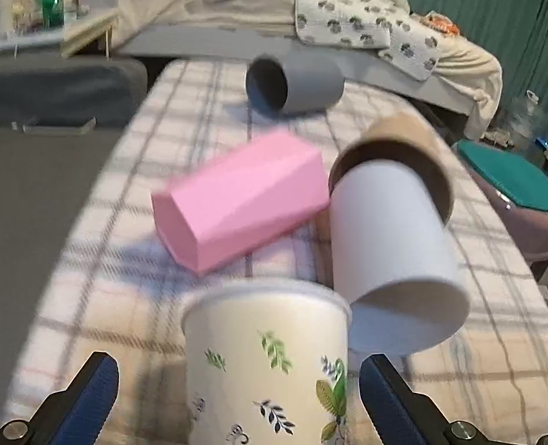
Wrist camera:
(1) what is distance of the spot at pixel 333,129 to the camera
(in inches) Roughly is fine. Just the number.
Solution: 16
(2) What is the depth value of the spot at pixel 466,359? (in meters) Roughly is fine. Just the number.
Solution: 0.19
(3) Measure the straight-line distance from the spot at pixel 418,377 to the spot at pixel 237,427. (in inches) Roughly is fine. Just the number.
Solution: 5
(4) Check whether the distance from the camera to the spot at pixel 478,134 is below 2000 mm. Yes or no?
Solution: Yes
